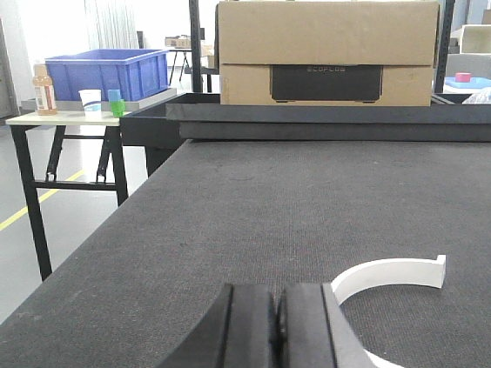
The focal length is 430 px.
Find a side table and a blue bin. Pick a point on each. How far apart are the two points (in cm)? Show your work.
Side table: at (64, 119), depth ~ 136.5 cm
Blue bin: at (106, 73), depth ~ 143.6 cm
Gap across the image ~ 19.5 cm
Depth gap = 143.6 - 136.5 = 7.1 cm
Total distance = sqrt(gap across the image**2 + depth gap**2) = sqrt(19.5**2 + 7.1**2) = 20.8 cm
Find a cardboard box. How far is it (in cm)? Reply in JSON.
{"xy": [326, 51], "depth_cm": 90.5}
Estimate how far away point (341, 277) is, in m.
0.387
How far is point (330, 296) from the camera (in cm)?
9.6
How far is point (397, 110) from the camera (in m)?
0.915
